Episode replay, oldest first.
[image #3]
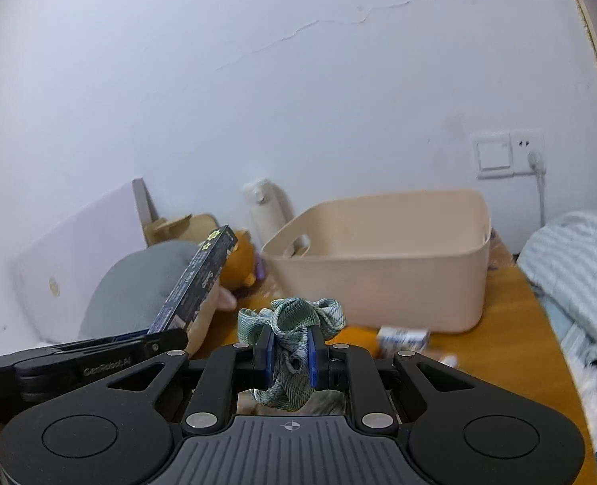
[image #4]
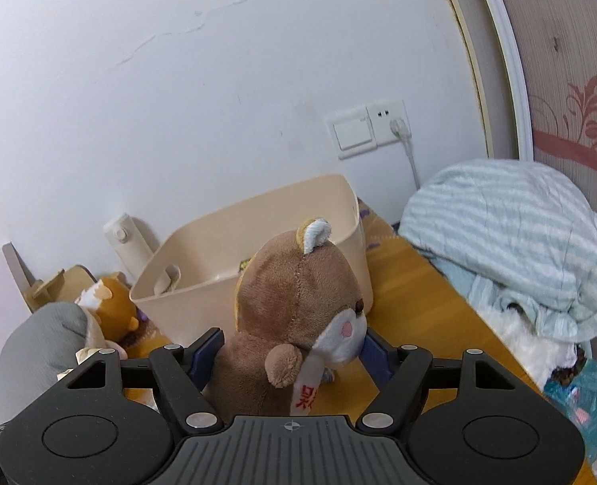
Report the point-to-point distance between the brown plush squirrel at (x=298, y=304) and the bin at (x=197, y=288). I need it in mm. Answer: 205 millimetres
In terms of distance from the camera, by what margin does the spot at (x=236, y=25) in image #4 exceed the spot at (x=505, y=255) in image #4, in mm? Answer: 103 millimetres
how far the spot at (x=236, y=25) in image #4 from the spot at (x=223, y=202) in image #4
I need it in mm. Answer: 354 millimetres
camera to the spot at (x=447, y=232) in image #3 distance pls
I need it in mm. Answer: 440 millimetres
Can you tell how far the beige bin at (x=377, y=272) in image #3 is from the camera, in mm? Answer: 305 millimetres
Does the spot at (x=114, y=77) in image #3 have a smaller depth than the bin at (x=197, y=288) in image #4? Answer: no
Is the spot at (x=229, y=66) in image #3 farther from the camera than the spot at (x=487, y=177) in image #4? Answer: yes
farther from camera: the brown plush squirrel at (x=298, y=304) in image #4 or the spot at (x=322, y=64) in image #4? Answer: the spot at (x=322, y=64) in image #4
